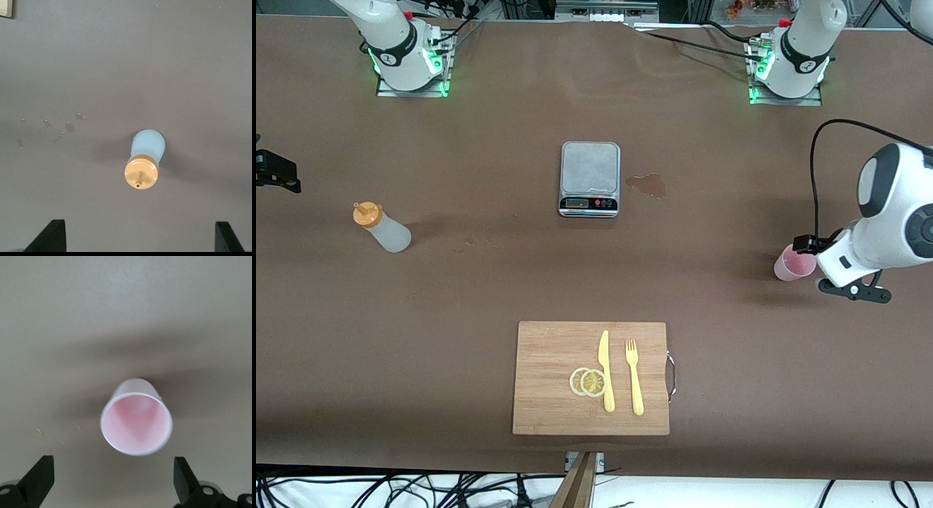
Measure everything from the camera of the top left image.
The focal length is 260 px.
gripper approach distance the bottle seen at x=143, y=159: 0.237 m.
